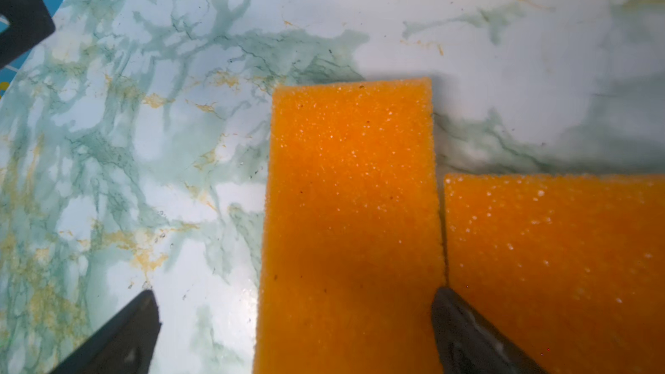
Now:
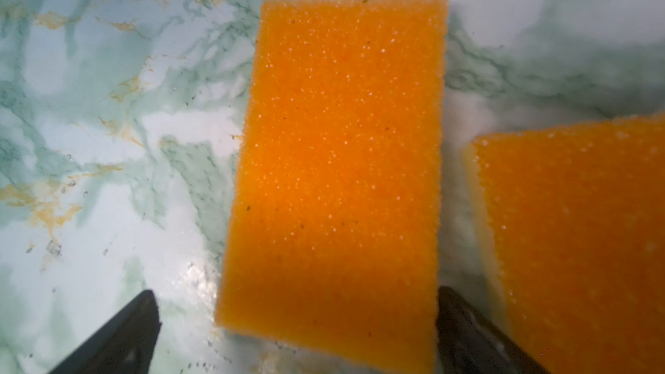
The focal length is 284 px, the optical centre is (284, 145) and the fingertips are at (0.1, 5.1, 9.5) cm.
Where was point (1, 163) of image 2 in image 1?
[115, 212]
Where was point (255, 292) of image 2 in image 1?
[288, 356]
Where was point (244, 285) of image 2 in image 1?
[278, 351]
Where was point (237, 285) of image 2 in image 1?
[271, 351]
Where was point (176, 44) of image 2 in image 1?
[244, 125]
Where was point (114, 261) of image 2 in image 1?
[190, 307]
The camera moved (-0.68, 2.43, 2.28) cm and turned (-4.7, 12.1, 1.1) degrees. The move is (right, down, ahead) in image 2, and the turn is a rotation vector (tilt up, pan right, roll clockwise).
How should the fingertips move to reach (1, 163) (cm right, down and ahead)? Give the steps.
Same point in image 1: (115, 212)
Lens distortion: small, but non-square pixels can throw off triangulation
Depth by eye: about 16.4 cm
Right of the camera = (x - centre x) * depth / focal length = (1 - 284) * 16.4 / 284 = -16.3 cm
Down from the camera = (y - centre y) * depth / focal length = (163 - 145) * 16.4 / 284 = 1.0 cm
Offset = (right, down, depth) - fingertips = (-16.3, 1.0, 16.4) - (0.1, 5.1, 9.5) = (-16.4, -4.1, 6.9) cm
Between the fingers? no
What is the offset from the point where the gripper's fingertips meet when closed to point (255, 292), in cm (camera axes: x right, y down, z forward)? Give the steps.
Same point in image 1: (288, 356)
Lens distortion: small, but non-square pixels can throw off triangulation
Depth by eye: about 9.7 cm
Right of the camera: about -1.0 cm
Down from the camera: about 4.7 cm
Offset = (right, down, depth) - fingertips = (-1.0, 4.7, 9.7) - (0.1, 5.1, 9.5) = (-1.1, -0.4, 0.2) cm
Between the fingers? yes
